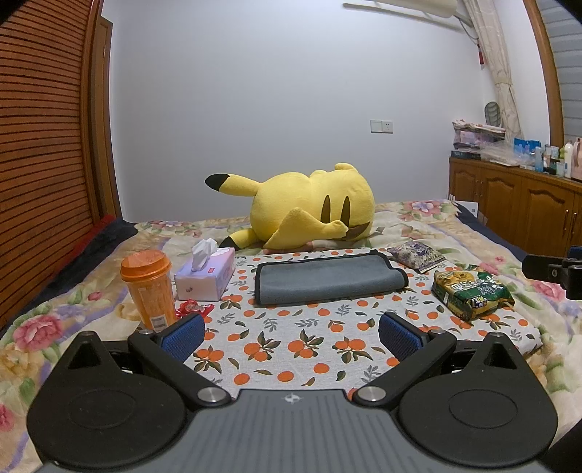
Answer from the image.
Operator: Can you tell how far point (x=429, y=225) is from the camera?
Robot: 95.8 cm or so.
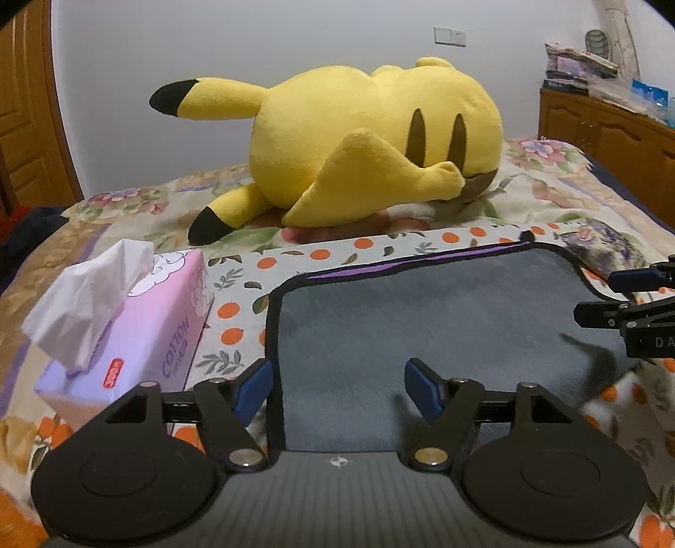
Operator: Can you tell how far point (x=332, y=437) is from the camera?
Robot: 14.2 cm or so.
